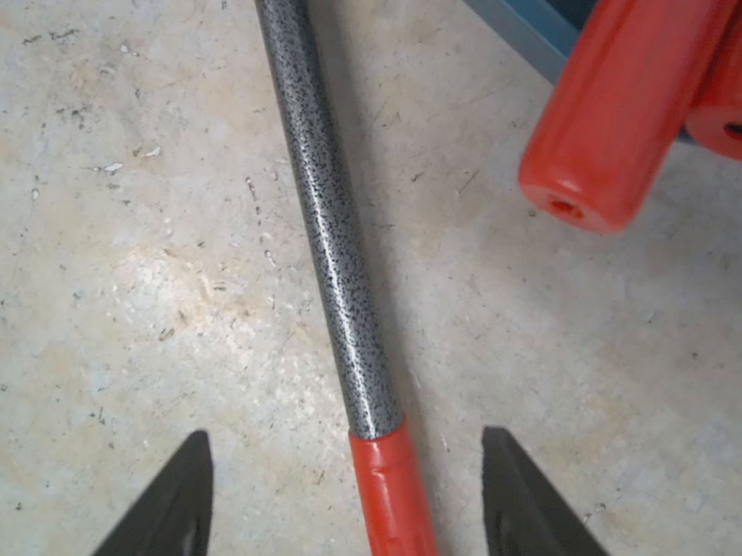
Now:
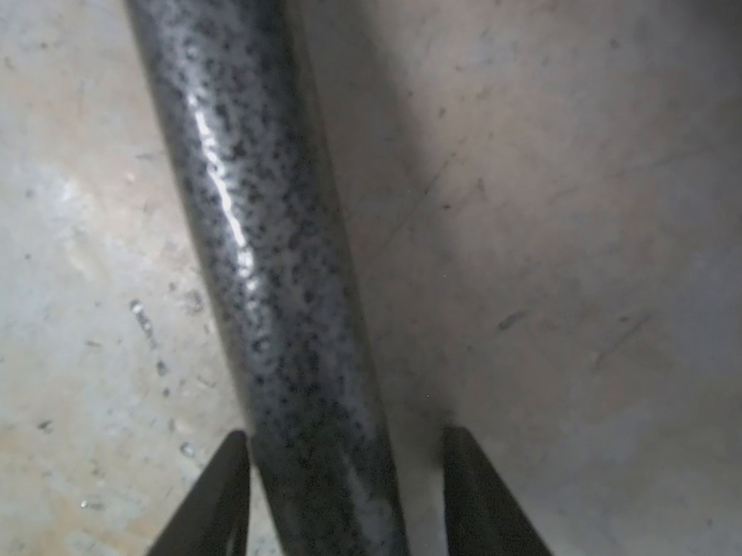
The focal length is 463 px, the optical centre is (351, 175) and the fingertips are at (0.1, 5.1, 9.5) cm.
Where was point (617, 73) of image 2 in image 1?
[450, 65]
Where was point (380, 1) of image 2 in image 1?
[353, 43]
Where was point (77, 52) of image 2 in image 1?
[232, 69]
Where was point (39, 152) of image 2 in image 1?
[212, 111]
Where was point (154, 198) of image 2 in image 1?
[259, 128]
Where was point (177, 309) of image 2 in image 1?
[266, 180]
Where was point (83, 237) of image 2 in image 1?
[227, 148]
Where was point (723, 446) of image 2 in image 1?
[524, 235]
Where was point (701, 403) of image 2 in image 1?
[509, 213]
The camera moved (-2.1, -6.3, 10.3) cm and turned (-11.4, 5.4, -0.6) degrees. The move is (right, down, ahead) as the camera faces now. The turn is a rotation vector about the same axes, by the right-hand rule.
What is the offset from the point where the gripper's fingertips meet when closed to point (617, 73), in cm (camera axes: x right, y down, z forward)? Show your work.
Match in image 1: (450, 65)
Lens distortion: small
Without the rotation = (450, 65) rotated by (11.4, -5.4, 0.6) degrees = (412, -35)
Parallax in x = 412 - 617 = -205 px
Pixels from centre = 412 - 351 = 61 px
Depth = (focal length · move right - pixels from centre · move ahead) / parallax = (463 · (-2.1) - 61 · 10.3) / (-205) = (-972.3 - 628.3) / (-205) = -1600.6 / (-205) = 7.8 cm
Right of the camera = (x - centre x) · depth / focal length = (617 - 351) · 7.8 / 463 = 4.5 cm
Down from the camera = (y - centre y) · depth / focal length = (73 - 175) · 7.8 / 463 = -1.7 cm
From the fingertips = (right, down, depth) - fingertips = (4.5, -1.7, 7.8) - (0.1, 5.1, 9.5) = (4.4, -6.8, -1.7) cm
If I closed now, would that point be between the fingertips? no
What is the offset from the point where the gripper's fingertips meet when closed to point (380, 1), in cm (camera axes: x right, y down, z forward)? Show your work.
Match in image 1: (353, 43)
Lens distortion: small
Without the rotation = (353, 43) rotated by (11.4, -5.4, 0.6) degrees = (309, -65)
Parallax in x = 309 - 380 = -71 px
Pixels from centre = 309 - 351 = -42 px
Depth = (focal length · move right - pixels from centre · move ahead) / parallax = (463 · (-2.1) - (-42) · 10.3) / (-71) = (-972.3 - (-432.6)) / (-71) = -539.7 / (-71) = 7.6 cm
Right of the camera ≈ 0.5 cm
Down from the camera ≈ -2.7 cm
From the fingertips = (right, down, depth) - fingertips = (0.5, -2.7, 7.6) - (0.1, 5.1, 9.5) = (0.4, -7.8, -1.9) cm
If I closed now, would that point be between the fingertips? no
